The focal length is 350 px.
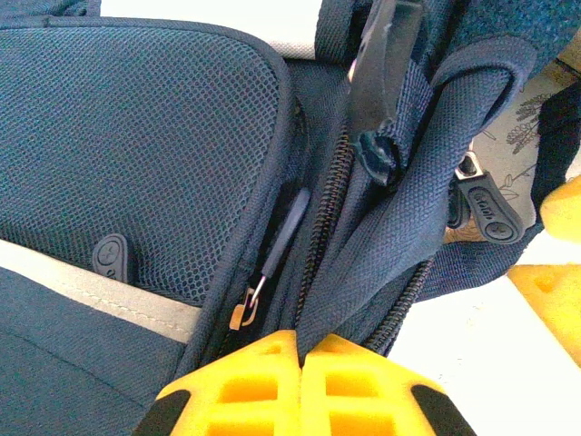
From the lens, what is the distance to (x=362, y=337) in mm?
90

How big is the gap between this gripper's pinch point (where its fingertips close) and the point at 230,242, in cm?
3.4

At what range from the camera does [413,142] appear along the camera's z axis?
0.08 meters

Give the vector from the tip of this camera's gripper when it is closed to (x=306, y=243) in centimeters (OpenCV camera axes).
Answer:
(0.2, -2.8, 0.1)

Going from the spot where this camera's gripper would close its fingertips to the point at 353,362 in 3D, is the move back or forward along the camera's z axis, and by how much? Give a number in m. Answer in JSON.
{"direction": "back", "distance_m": 0.021}

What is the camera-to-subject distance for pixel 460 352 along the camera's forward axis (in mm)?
159

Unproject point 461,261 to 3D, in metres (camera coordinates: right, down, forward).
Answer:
(0.071, 0.018, 0.149)

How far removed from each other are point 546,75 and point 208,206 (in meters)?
0.17

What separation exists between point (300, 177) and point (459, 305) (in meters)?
0.10

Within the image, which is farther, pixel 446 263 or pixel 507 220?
pixel 446 263

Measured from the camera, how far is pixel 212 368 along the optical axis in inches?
2.82

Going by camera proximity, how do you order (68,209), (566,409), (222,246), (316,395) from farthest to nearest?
(566,409), (68,209), (222,246), (316,395)

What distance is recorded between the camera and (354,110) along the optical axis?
0.08 metres

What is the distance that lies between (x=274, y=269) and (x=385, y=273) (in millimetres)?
34

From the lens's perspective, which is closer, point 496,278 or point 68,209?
point 68,209

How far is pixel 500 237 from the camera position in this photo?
0.12 meters

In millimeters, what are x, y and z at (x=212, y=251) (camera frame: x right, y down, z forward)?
(-23, 9, 103)

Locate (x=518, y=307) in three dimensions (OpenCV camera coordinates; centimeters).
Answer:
(10.1, 4.0, 15.7)

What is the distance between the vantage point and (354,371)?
0.07m

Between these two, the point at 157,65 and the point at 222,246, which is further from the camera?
the point at 157,65

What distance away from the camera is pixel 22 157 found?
146mm

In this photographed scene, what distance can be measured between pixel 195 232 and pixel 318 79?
0.07 metres

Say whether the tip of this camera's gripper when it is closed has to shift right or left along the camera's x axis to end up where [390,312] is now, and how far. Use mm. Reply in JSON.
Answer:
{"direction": "right", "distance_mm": 24}

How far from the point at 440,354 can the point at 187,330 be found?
4.73 inches

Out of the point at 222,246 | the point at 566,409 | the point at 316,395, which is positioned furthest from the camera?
the point at 566,409

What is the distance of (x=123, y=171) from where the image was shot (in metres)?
0.12

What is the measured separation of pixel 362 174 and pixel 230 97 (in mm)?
59
